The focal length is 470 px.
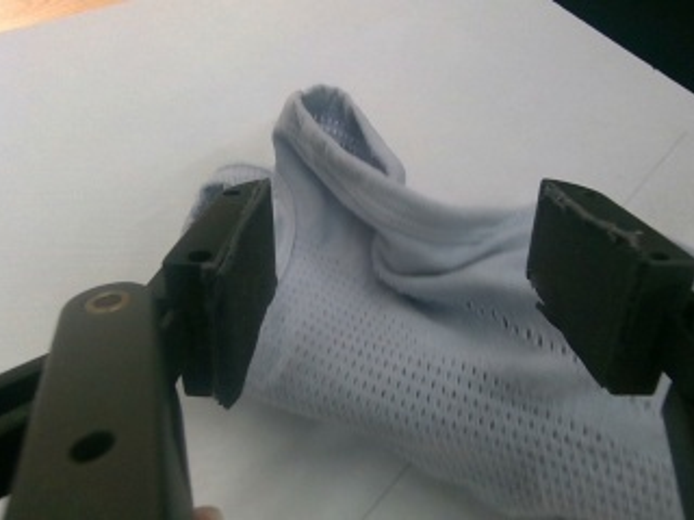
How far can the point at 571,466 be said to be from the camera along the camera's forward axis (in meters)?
0.131

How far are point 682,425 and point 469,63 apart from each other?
305mm

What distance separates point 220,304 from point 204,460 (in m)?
0.110

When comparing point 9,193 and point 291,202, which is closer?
point 291,202

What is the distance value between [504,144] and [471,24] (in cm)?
12.9

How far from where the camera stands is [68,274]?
0.642 feet

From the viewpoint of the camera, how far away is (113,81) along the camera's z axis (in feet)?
0.844

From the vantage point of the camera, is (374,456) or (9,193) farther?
(9,193)

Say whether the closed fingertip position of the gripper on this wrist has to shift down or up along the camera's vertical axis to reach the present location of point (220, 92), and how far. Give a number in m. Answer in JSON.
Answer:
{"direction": "up", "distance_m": 0.090}

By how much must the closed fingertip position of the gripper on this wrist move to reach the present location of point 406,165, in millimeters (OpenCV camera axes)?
(23, -48, 156)

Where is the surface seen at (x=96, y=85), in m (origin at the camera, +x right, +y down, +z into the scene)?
(-0.131, -0.092, 0.253)

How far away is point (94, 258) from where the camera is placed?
201mm

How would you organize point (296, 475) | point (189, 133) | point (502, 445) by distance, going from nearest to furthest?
point (502, 445), point (296, 475), point (189, 133)

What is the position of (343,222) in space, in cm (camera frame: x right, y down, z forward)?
(-0.1, -1.5, 18.8)

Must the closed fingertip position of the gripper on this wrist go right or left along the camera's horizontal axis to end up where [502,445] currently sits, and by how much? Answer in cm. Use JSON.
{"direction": "right", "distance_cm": 3.6}

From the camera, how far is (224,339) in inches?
3.29

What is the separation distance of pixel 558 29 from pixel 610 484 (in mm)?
371

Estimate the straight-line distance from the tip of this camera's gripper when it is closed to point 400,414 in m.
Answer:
0.066

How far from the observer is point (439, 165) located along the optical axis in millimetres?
268

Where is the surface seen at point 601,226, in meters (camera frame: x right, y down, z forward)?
(0.049, -0.006, 0.088)

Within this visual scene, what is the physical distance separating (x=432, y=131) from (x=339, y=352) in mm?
177

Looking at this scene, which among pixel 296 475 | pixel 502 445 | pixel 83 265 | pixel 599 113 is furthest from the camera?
pixel 599 113

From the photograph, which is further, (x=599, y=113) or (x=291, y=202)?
(x=599, y=113)

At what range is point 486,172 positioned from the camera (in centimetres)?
27.2

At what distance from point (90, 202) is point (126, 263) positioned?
0.037 meters

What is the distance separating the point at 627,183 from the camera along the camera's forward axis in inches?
11.41

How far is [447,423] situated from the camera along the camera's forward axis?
5.61 inches
